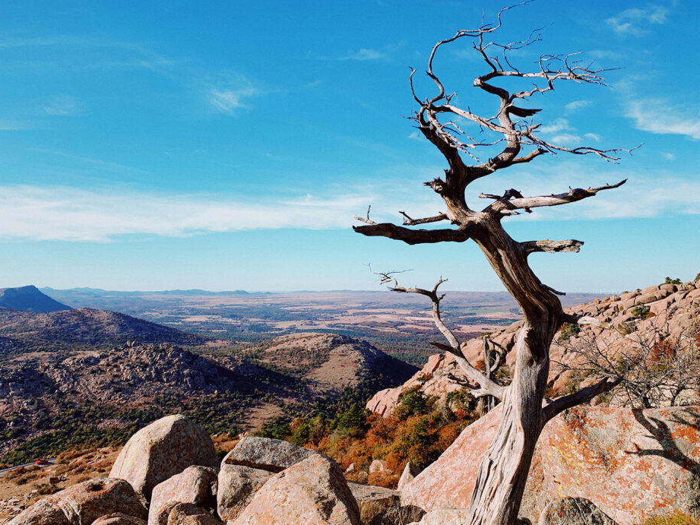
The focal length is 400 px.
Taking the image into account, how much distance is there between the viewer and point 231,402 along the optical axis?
6889cm

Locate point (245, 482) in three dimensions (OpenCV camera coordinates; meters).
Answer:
(-2.90, 6.09, 10.80)

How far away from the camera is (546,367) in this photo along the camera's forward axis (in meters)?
6.23

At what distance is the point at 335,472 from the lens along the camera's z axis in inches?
365

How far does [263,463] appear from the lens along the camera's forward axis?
481 inches

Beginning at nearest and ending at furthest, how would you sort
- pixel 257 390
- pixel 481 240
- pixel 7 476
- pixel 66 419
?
pixel 481 240 → pixel 7 476 → pixel 66 419 → pixel 257 390

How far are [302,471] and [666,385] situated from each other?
32.8 feet

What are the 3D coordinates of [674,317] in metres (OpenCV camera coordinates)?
(24.33, 4.20, 30.76)

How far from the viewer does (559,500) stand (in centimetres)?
807

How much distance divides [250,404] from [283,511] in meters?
64.8

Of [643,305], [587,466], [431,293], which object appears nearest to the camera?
[431,293]

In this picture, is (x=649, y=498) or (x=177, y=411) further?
(x=177, y=411)

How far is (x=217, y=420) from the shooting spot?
5770 cm

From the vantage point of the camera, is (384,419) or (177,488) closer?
(177,488)

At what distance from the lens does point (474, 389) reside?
7.85m

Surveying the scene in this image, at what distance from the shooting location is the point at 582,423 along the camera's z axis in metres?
9.25

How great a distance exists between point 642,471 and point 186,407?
67.8m

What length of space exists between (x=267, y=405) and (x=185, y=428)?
57.1 metres

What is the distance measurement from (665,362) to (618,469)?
21.5 feet

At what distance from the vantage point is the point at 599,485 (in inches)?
337

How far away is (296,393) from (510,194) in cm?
7857

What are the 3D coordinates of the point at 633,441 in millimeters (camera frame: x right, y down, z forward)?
(6081, 3864, 8714)
